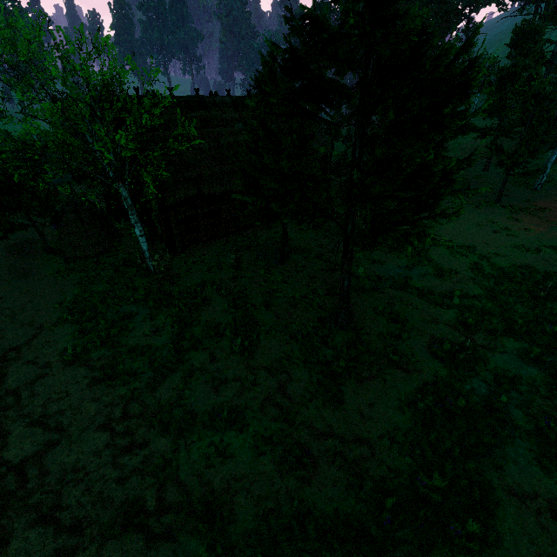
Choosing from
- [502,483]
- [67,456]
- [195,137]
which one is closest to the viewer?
[502,483]

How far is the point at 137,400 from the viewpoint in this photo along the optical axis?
8750 mm

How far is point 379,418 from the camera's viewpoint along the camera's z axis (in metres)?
7.52

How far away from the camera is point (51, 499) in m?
6.62

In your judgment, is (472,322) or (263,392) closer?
(263,392)

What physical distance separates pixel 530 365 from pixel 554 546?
486cm

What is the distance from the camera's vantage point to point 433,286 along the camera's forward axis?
13680mm

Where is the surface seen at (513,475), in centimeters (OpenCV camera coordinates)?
(531, 446, 630)

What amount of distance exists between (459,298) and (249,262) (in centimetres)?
1043

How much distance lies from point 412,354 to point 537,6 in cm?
6336

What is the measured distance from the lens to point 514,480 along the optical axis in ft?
20.4

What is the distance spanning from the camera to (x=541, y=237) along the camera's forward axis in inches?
730

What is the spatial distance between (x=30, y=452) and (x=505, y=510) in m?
11.6

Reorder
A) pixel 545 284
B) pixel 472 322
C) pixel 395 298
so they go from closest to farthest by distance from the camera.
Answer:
pixel 472 322
pixel 395 298
pixel 545 284

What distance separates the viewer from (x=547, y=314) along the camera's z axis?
11.6 meters

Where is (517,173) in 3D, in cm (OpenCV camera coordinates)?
(2010, -883, 2344)

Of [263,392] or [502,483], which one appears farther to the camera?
[263,392]

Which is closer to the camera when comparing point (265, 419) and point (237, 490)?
point (237, 490)

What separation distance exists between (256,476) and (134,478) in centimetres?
303

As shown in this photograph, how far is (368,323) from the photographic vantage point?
34.2ft

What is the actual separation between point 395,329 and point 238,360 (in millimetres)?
5778

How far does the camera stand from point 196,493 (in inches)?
254

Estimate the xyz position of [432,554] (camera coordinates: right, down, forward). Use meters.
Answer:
(2.93, 5.23, 5.27)
